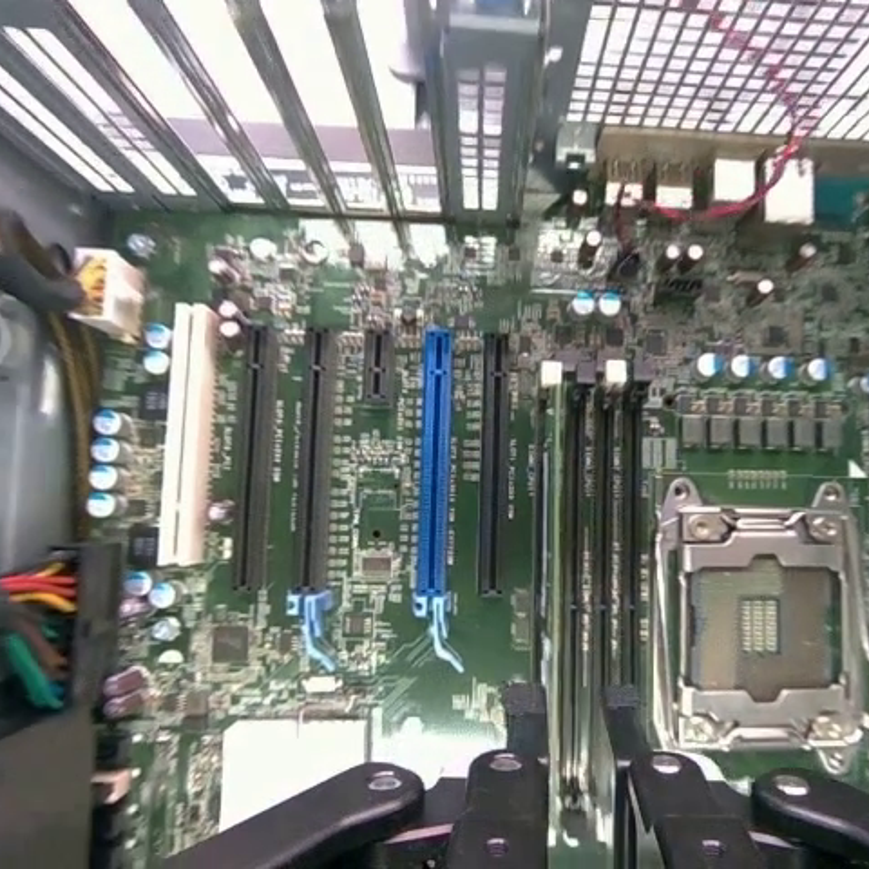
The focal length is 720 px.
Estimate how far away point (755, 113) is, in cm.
22.5
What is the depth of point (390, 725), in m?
0.243
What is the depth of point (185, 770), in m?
0.236
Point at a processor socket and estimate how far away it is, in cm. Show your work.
Location: (764, 665)
Opposite edges: (762, 748), (768, 509)
Span in pixels = √((768 - 762)² + (748 - 509)²) = 239 px
True span ≈ 8.4 cm
Depth = focal length · true span / span in pixels = 720 · 8.4 / 239 = 25.3 cm
